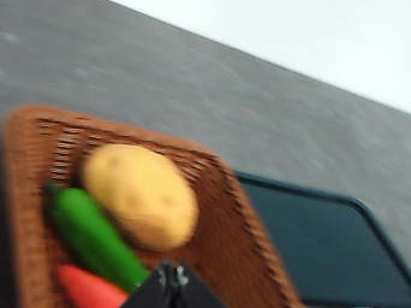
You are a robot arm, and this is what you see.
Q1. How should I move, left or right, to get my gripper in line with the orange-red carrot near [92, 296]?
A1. left

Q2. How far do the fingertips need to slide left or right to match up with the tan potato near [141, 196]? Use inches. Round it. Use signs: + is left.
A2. 1

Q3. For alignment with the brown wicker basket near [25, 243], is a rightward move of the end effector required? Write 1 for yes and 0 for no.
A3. 0

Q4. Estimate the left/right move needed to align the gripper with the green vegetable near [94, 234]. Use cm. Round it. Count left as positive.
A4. 5

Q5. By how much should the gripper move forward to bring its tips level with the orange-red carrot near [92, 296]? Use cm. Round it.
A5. 18

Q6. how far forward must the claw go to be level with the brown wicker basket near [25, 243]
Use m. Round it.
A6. 0.16

